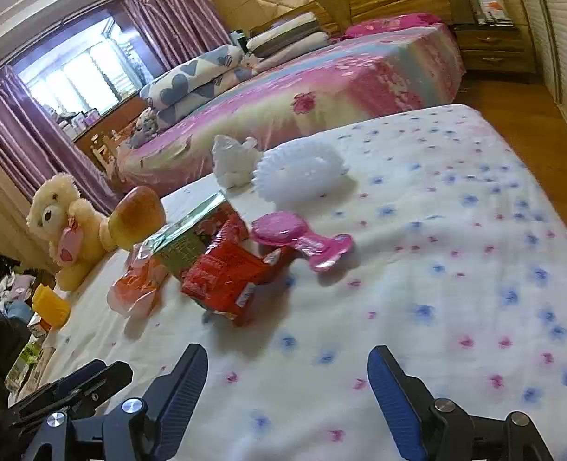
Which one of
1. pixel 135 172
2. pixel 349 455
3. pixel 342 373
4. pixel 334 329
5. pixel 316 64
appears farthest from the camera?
pixel 135 172

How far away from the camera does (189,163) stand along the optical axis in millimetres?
1007

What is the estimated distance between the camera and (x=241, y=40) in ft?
8.51

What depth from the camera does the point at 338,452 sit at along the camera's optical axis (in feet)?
0.31

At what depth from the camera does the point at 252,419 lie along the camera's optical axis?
0.12 meters

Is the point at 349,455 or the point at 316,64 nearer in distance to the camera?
the point at 349,455

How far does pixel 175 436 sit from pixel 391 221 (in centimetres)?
17.6

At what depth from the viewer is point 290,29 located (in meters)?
1.53

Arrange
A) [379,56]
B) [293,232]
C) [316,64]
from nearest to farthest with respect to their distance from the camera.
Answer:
[293,232]
[379,56]
[316,64]

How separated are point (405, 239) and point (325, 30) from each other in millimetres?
2008

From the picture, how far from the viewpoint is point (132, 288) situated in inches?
9.62

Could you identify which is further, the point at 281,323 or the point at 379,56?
the point at 379,56

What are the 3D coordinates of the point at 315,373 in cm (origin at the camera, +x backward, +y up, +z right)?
(-13.2, -7.1, 1.6)

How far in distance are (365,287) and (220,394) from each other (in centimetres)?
10.6

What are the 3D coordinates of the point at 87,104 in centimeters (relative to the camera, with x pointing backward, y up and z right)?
(-228.6, 141.0, -200.7)

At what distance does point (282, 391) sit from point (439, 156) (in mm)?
226

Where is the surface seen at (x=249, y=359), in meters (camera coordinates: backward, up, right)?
(-0.156, -0.075, -0.020)

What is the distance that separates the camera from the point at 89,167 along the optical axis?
1.85 metres

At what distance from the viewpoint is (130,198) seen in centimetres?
34.4

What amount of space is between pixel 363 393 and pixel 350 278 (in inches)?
2.81

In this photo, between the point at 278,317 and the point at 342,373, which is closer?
the point at 342,373

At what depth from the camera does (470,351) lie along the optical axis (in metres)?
0.10

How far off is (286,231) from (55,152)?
236.6 cm
